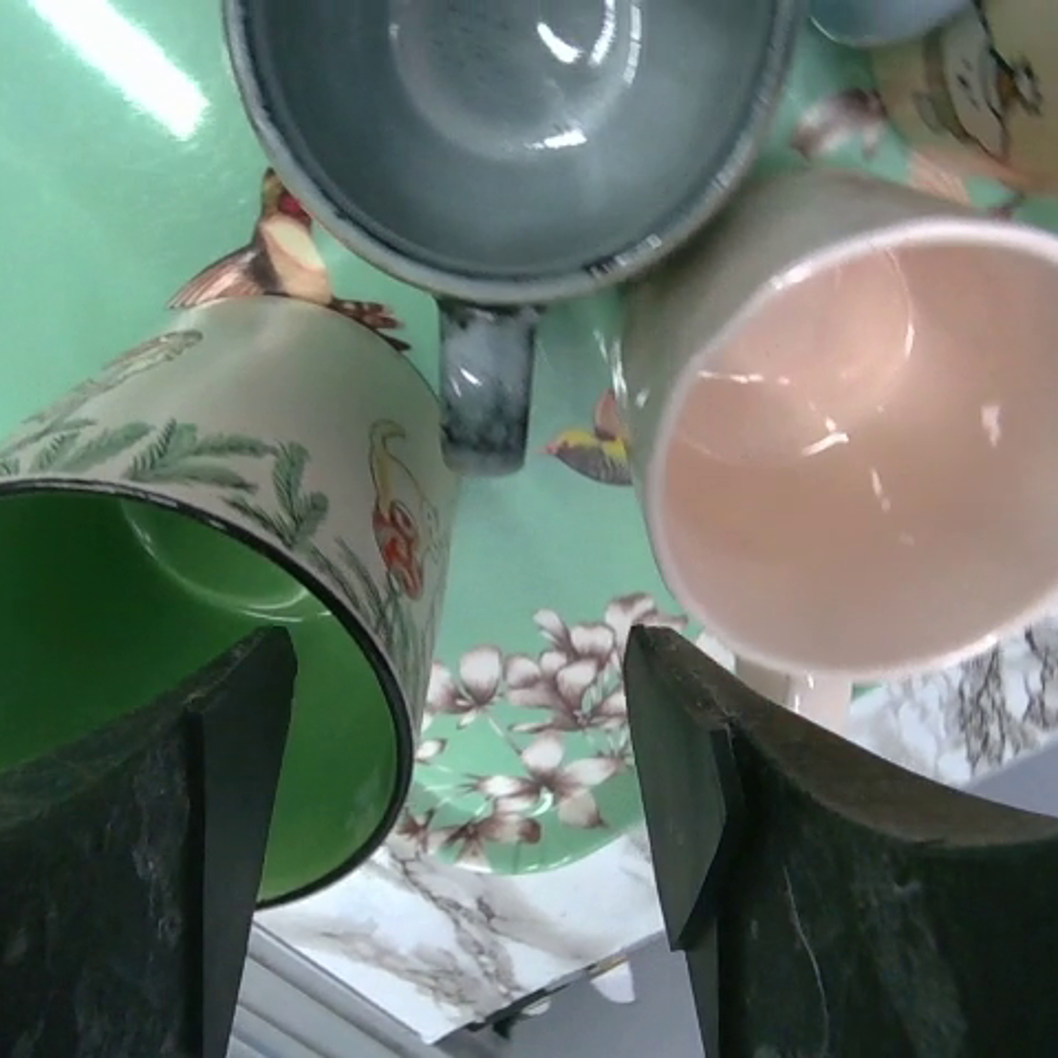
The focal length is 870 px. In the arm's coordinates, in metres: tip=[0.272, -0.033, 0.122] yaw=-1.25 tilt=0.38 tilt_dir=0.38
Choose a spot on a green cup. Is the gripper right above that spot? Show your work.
Green cup: at (245, 479)
Where the gripper would land: (475, 416)
Offset right in the image ≈ -0.036 m
Offset up in the image ≈ 0.026 m, after correcting for the viewing angle (in raw pixels, the point is below the landing spot)
Image right, in the arm's axes = (cos(yaw), sin(yaw)) = (cos(-1.25), sin(-1.25)) = (0.315, -0.949)
Image up, in the arm's axes = (-sin(yaw), cos(yaw)) = (0.949, 0.315)
Move = offset right × image right + offset up × image up = -0.036 × (0.315, -0.949) + 0.026 × (0.949, 0.315) = (0.013, 0.042) m
Goal = tip + move = (0.272, -0.033) + (0.013, 0.042) = (0.285, 0.009) m
Distance to move = √(0.013² + 0.042²) = 0.044 m
Lined up (within 0.02 m)? 0.044 ≥ 0.02, so no
